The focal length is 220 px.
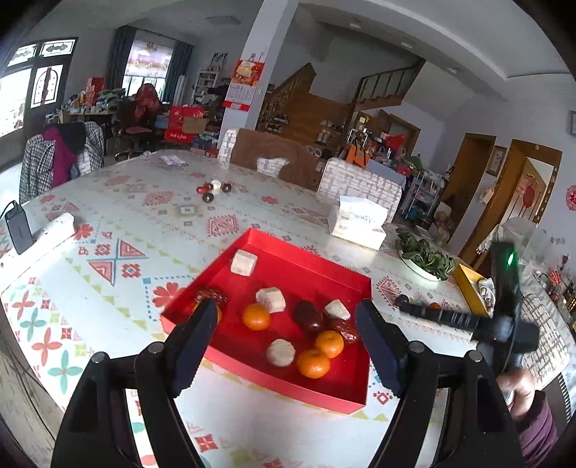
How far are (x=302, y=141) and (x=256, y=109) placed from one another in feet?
3.998

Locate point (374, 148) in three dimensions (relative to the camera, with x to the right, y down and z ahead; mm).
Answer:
(1230, -1330, 2743)

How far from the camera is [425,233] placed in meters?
3.114

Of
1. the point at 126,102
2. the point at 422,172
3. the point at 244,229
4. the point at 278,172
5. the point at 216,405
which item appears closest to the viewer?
the point at 216,405

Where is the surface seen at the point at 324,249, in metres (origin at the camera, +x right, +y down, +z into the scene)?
(0.082, 0.014, 0.472)

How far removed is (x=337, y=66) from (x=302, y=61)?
0.792 metres

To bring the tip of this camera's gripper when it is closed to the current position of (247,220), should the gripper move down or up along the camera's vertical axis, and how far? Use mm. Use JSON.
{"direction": "up", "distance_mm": 83}

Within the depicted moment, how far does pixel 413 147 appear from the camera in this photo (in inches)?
155.49

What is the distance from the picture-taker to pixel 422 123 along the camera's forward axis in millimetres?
3605

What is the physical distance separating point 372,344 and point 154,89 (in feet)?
12.746

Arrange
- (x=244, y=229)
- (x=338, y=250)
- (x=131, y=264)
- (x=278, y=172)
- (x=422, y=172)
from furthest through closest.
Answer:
(x=422, y=172) > (x=278, y=172) > (x=338, y=250) > (x=244, y=229) > (x=131, y=264)

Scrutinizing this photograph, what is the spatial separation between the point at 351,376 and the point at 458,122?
508.1 centimetres

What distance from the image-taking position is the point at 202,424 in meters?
0.143

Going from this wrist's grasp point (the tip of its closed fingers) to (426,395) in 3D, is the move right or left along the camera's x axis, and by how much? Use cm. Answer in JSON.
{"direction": "right", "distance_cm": 4.5}

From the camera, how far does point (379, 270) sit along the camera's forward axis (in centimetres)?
46.4

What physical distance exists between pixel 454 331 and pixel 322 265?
1.115 ft

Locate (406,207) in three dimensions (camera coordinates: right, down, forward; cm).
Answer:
(224.5, -65.0, 367.2)

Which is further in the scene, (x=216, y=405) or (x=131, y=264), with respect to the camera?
(x=131, y=264)

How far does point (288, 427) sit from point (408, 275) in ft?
1.500

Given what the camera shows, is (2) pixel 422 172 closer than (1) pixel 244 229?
No

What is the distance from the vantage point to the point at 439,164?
3.566m

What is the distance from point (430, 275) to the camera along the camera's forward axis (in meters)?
0.486

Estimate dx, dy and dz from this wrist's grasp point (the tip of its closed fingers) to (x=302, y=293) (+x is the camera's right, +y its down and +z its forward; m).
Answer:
(0.025, 0.044, 0.206)

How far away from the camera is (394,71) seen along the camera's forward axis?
3291 mm

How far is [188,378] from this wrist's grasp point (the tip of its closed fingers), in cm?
7.5

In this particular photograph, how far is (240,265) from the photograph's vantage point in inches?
12.42

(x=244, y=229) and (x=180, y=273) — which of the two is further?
(x=244, y=229)
